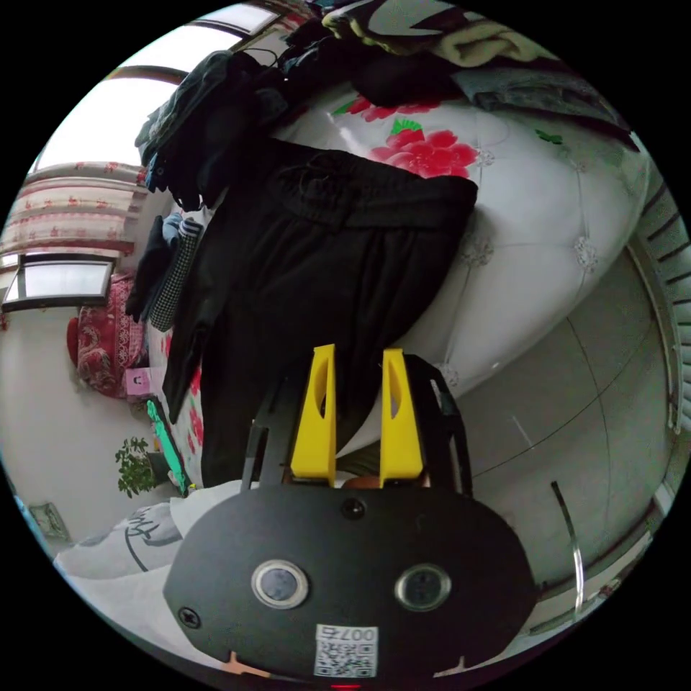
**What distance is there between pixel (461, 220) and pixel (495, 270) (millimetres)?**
Roughly 52 millimetres

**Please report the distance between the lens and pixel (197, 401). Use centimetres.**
Roughly 48.5 centimetres

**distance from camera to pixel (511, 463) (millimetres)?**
Roughly 802 millimetres

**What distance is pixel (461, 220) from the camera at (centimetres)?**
Roughly 13.4 centimetres

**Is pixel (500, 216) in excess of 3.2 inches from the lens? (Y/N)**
Y

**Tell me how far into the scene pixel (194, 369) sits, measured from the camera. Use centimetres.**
Roughly 46.3 centimetres

